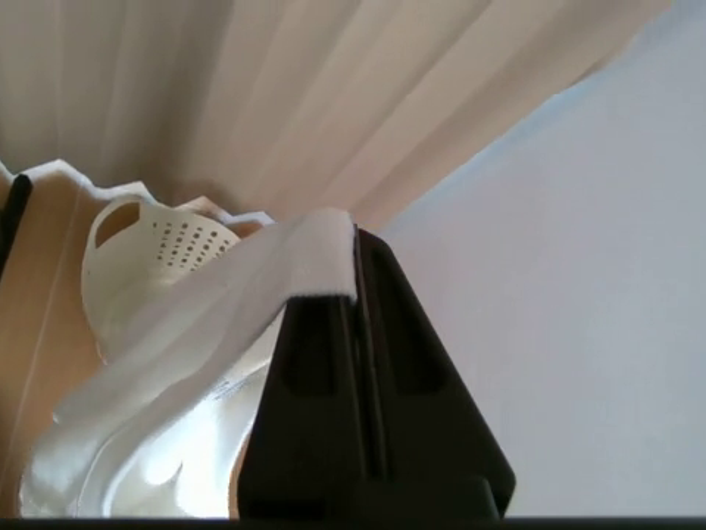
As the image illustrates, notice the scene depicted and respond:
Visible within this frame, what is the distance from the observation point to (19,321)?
1085 mm

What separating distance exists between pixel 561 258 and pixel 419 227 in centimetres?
45.3

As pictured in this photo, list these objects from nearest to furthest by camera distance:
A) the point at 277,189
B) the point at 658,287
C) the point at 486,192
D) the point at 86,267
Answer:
the point at 658,287 < the point at 86,267 < the point at 486,192 < the point at 277,189

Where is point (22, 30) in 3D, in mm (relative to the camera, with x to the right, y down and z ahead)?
(-607, -433, 818)

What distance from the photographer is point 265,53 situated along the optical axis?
853mm

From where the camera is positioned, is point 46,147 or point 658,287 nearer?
point 658,287

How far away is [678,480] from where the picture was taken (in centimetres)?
65.1

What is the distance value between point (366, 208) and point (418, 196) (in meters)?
0.17

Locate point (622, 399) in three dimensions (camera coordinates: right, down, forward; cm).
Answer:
(39.5, 19.8, 73.2)

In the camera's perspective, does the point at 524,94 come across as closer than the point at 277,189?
Yes

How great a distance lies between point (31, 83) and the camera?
944 mm

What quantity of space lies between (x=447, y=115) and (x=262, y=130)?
404mm

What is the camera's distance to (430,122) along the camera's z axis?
1034 millimetres

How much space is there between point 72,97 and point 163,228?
0.35 metres

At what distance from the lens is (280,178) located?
1.25 metres

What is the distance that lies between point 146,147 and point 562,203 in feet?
3.15

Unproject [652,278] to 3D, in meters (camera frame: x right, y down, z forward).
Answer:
(0.436, 0.021, 0.732)

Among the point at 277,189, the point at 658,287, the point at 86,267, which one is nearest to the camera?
the point at 658,287

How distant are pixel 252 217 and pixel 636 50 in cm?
101.7

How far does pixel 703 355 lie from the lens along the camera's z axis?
65.5cm

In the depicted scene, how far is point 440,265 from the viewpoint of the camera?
1.17 m

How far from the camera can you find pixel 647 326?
721 mm

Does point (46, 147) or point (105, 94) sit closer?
point (105, 94)
